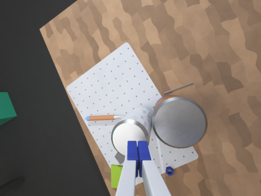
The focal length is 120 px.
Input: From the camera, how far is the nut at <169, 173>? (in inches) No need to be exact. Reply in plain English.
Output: I'd estimate 11 inches.
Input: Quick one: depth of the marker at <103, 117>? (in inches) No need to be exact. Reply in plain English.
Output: I'd say 12 inches.
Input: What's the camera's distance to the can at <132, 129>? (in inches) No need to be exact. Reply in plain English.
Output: That's 6 inches.
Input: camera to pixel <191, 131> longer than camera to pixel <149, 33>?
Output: No
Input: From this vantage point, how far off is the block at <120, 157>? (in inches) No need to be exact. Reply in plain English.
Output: I'd say 11 inches.
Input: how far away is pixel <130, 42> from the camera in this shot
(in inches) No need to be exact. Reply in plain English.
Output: 11 inches, roughly.
